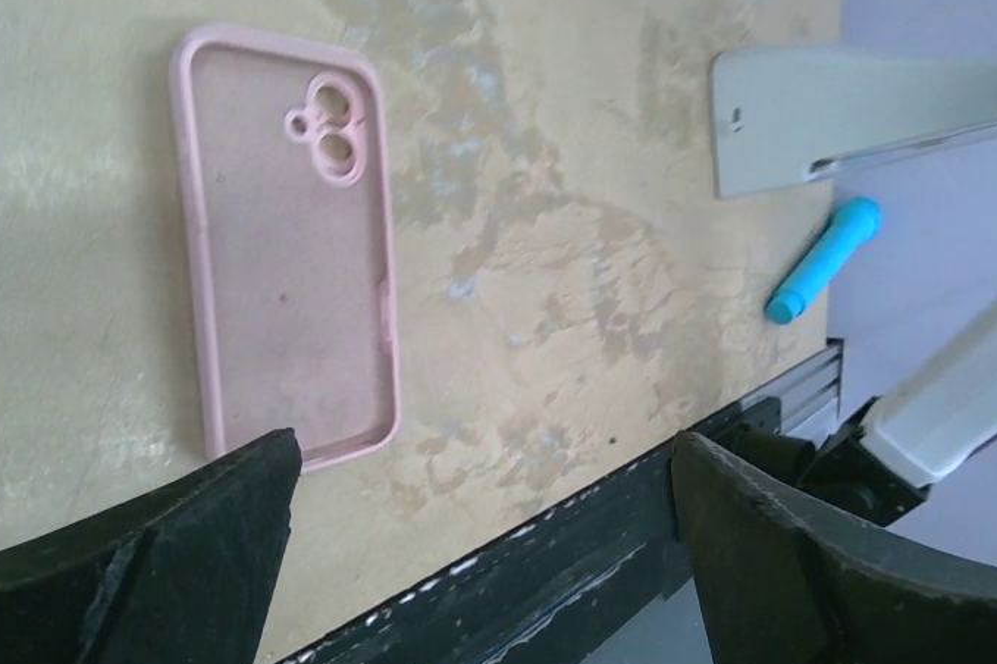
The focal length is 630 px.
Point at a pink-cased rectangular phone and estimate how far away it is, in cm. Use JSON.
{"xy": [278, 109], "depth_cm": 23.3}
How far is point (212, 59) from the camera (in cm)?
21.6
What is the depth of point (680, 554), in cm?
49.3
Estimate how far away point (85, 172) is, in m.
0.192
